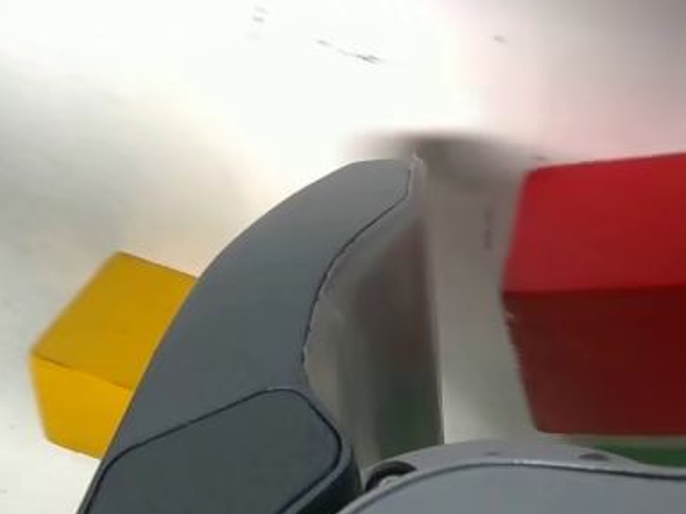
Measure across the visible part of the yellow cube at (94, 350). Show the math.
True size ≈ 5.4 cm
Opposite edges: (49, 437), (142, 260)
Size in the image = √((142 − 49)² + (437 − 260)²) = 200 px
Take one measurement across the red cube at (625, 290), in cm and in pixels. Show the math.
True size ≈ 5.4 cm
Opposite edges: (625, 160), (625, 434)
Size in the image = 434 − 160 = 274 px
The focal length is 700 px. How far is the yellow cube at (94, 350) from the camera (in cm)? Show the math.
Distance = focal length × true size / size in the image = 700 × 5.4 / 200 = 18.9 cm
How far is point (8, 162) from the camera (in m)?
0.186
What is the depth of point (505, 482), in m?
0.061
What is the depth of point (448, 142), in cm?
15.1
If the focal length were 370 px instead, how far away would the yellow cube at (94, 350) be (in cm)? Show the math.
Distance = focal length × true size / size in the image = 370 × 5.4 / 200 = 10.0 cm
